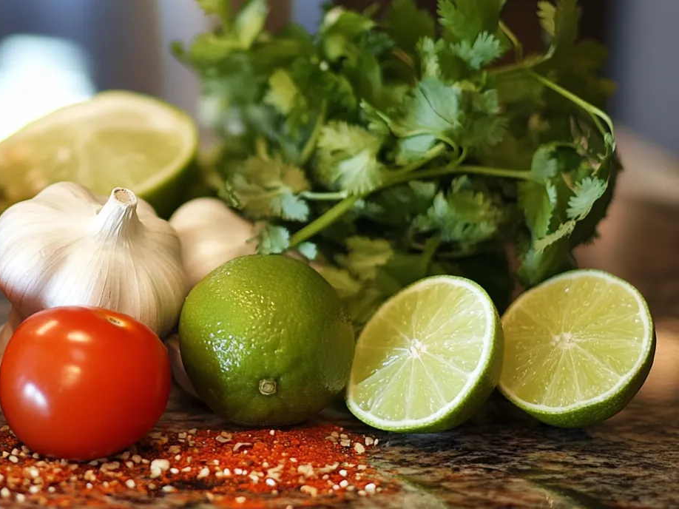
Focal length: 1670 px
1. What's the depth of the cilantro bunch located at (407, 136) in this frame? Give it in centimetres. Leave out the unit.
50.4
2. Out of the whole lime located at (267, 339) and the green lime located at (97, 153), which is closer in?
whole lime
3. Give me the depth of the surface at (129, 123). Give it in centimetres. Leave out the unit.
60.4
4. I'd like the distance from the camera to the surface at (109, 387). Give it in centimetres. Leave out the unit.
44.5
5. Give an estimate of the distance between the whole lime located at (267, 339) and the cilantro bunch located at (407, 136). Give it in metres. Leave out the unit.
0.085
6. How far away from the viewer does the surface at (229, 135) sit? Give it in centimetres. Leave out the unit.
61.6
